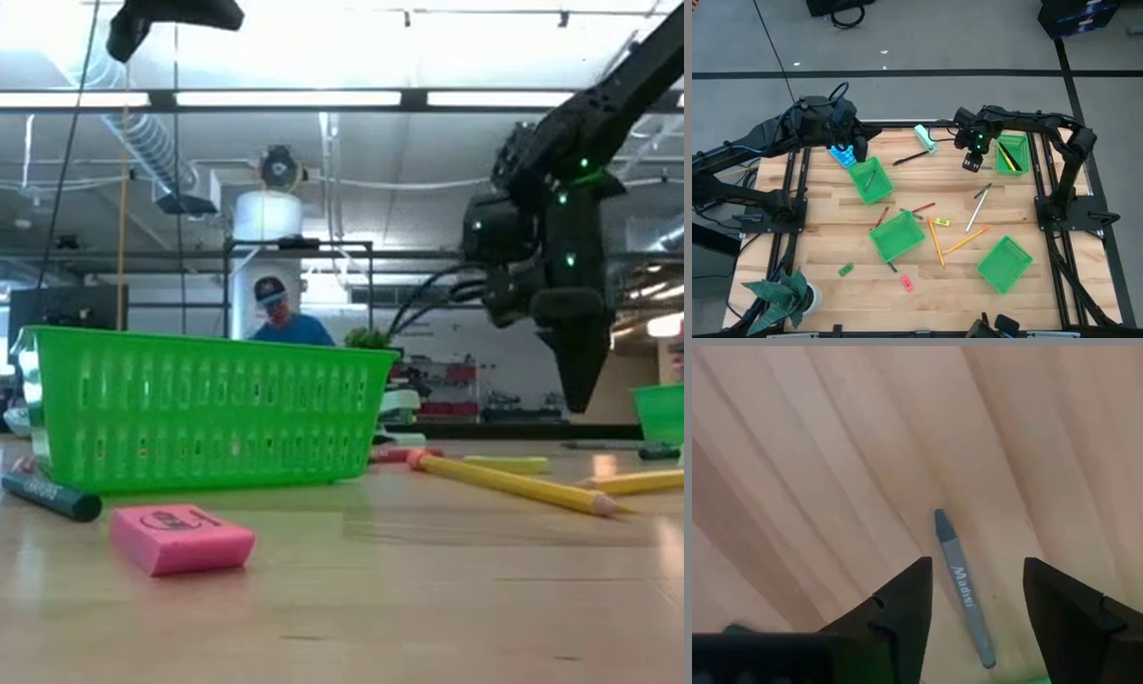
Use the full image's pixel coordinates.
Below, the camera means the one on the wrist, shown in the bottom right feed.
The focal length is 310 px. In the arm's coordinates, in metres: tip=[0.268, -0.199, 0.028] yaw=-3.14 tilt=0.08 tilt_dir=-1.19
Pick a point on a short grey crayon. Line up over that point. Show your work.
Short grey crayon: pixel (964, 589)
Spot straight below the gripper: (977, 537)
Offset right in the picture ≈ -0.005 m
Offset up in the picture ≈ -0.026 m
Picture right, in the arm's axes = (cos(yaw), sin(yaw)) = (cos(-3.14), sin(-3.14)) = (-1.000, -0.002)
Picture up, in the arm's axes = (-sin(yaw), cos(yaw)) = (0.002, -1.000)
Move = offset right × picture right + offset up × picture up = -0.005 × (-1.000, -0.002) + (-0.026) × (0.002, -1.000) = (0.005, 0.026) m
Target = tip + move = (0.268, -0.199) + (0.005, 0.026) = (0.273, -0.173) m
Length of the move = √(0.005² + 0.026²) = 0.026 m
Lined up to begin with (within 0.02 m)? 0.026 ≥ 0.02, so no
